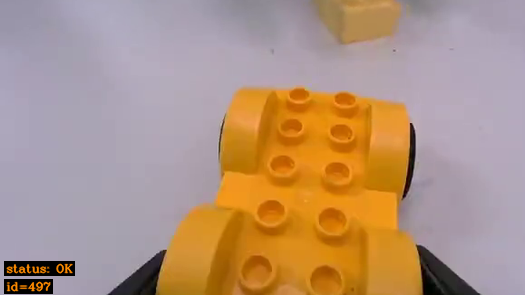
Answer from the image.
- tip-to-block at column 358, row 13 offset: Right: 3.4 centimeters, up: 5.1 centimeters, forward: 12.3 centimeters.
